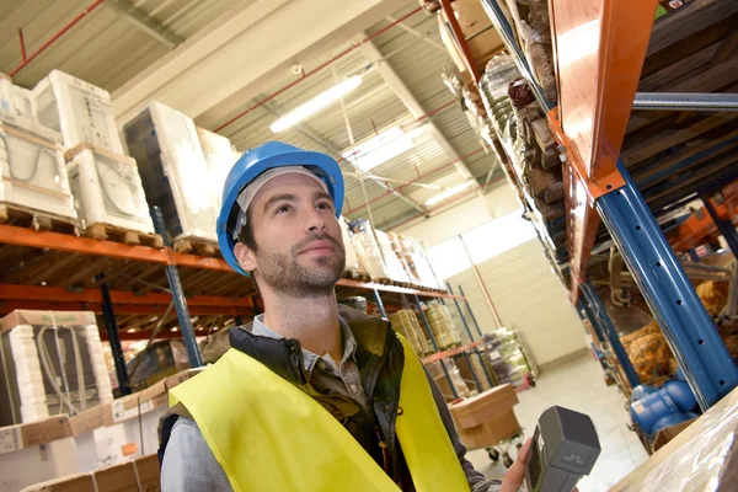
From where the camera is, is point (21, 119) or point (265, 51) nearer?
point (21, 119)

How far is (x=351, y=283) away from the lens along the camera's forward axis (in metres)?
8.06

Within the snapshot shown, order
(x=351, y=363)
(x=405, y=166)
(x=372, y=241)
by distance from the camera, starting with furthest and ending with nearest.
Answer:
1. (x=405, y=166)
2. (x=372, y=241)
3. (x=351, y=363)

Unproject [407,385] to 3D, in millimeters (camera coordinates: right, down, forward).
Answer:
(125, 449, 1678)

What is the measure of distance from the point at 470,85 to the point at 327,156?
283cm

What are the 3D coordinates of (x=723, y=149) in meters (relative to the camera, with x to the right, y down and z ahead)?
(2.58, -0.70, 3.79)

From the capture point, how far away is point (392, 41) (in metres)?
9.66

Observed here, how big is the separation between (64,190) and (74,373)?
140 cm

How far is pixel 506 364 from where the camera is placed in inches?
577

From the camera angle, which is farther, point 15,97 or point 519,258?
point 519,258

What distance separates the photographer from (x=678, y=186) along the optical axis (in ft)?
15.8

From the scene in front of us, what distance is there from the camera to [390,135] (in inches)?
491

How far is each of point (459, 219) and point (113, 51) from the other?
41.7 feet

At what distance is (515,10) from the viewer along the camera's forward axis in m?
1.93

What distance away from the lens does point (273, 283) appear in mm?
1818

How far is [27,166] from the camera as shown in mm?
3721

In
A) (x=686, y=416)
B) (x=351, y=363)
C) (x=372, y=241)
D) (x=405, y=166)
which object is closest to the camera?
(x=351, y=363)

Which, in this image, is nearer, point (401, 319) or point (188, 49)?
point (188, 49)

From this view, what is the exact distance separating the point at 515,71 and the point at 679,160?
146 centimetres

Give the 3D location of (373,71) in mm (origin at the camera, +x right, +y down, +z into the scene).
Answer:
(86, -3480, 10430)

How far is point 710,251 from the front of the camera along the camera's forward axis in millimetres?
9180

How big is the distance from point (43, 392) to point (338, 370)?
3.08 meters

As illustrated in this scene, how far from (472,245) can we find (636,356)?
1132 centimetres
